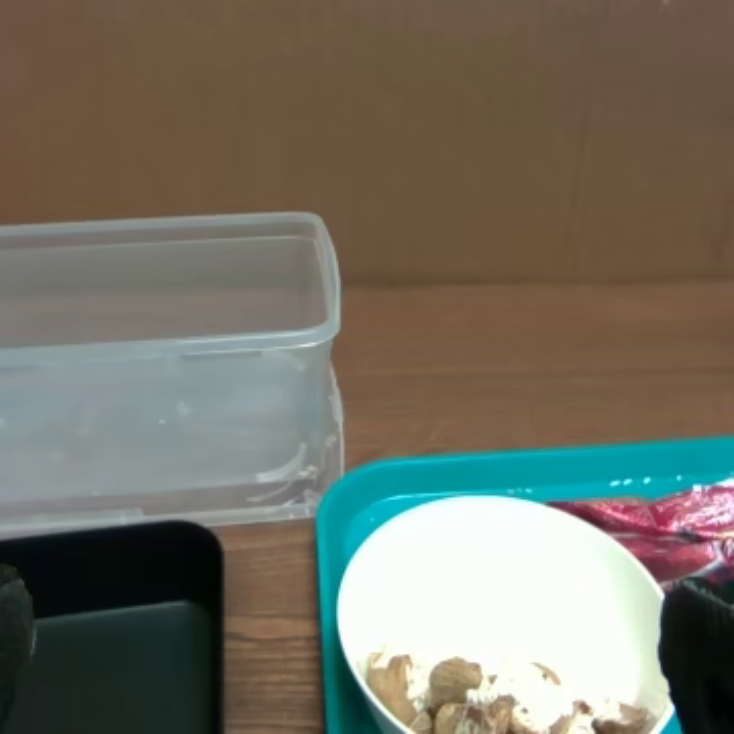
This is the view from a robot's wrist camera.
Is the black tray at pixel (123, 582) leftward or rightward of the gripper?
Left.
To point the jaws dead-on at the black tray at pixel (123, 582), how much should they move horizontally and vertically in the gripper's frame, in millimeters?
100 mm left, 142 mm down.
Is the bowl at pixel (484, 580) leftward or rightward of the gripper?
Right.
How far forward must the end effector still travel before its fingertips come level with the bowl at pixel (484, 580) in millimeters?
142 mm.
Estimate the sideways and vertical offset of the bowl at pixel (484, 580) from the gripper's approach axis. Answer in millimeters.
58 mm right, 131 mm down.
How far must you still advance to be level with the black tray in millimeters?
151 mm.
